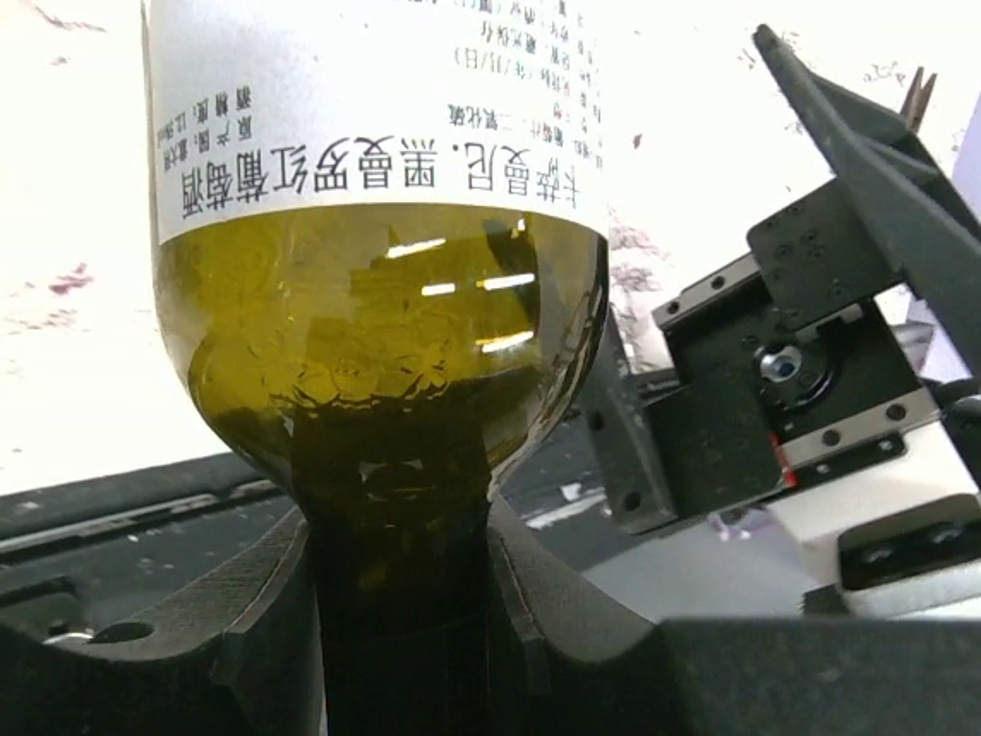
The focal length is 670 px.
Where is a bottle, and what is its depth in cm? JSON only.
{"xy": [381, 205], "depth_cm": 8.0}
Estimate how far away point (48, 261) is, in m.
0.225
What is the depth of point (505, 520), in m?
0.121
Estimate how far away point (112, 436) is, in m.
0.258
